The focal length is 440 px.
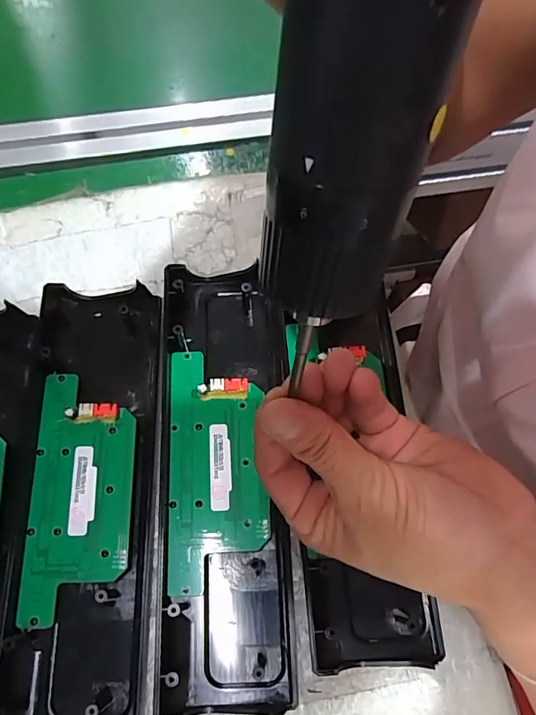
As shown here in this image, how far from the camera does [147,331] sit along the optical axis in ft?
0.94

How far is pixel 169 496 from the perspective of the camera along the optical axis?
229 millimetres

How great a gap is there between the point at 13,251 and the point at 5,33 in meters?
0.82

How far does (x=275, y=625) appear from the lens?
0.668 feet

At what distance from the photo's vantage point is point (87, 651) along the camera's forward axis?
7.71 inches

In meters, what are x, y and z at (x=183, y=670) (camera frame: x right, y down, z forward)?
(-0.043, 0.158, 0.190)

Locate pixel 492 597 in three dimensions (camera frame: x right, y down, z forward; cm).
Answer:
(8.1, 8.9, 14.6)

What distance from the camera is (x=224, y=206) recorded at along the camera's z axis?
0.34m

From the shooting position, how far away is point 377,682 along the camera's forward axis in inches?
7.72

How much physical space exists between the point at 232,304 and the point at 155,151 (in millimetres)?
148

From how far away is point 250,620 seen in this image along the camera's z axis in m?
0.21

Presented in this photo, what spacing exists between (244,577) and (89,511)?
91 millimetres

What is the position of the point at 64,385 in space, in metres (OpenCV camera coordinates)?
(-0.120, 0.022, 0.258)

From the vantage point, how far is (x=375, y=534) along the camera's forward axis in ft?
0.50

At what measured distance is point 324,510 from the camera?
17.3 centimetres

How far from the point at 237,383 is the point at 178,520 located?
0.273ft

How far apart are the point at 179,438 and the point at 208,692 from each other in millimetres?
133

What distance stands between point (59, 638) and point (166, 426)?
0.410 ft
